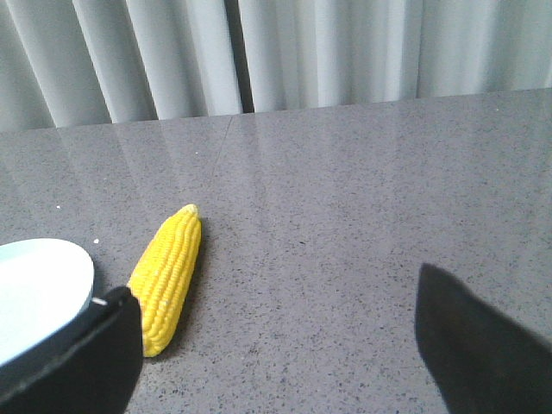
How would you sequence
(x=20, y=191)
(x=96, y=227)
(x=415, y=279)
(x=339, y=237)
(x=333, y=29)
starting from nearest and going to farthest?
(x=415, y=279) → (x=339, y=237) → (x=96, y=227) → (x=20, y=191) → (x=333, y=29)

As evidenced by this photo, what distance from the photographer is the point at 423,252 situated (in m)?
0.410

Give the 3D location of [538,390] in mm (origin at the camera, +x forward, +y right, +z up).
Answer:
(67, 42, -30)

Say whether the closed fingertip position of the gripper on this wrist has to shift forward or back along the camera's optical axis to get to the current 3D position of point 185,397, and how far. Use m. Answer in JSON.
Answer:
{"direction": "forward", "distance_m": 0.194}

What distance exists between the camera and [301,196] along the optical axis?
512 millimetres

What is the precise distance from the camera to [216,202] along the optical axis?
0.522m

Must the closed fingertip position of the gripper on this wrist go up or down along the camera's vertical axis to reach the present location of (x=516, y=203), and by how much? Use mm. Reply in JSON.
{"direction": "up", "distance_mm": 25}

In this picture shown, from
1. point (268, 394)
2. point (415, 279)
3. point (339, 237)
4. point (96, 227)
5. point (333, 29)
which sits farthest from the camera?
point (333, 29)

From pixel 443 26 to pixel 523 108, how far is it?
0.582 ft

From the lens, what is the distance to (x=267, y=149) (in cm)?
62.7

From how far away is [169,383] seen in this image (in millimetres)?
322

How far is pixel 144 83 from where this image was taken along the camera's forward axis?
768 mm

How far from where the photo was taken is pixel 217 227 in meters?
0.479

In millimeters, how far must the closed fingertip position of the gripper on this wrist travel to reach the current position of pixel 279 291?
276

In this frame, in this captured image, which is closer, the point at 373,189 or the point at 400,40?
the point at 373,189

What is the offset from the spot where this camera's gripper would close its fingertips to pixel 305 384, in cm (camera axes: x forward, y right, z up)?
(19.3, 2.1, -10.3)

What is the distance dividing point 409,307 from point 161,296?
0.204m

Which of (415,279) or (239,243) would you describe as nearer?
(415,279)

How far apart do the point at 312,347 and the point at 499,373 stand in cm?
26.9

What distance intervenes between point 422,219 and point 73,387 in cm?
41.8

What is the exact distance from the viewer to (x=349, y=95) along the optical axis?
751 millimetres

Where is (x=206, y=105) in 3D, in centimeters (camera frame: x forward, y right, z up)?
(78.3, -12.3, 16.8)

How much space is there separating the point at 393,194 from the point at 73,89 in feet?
1.946

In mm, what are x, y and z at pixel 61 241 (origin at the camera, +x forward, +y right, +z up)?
(451, -223, -47)

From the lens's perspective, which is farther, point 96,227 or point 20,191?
point 20,191

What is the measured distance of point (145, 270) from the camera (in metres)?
0.361

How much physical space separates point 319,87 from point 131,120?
13.69 inches
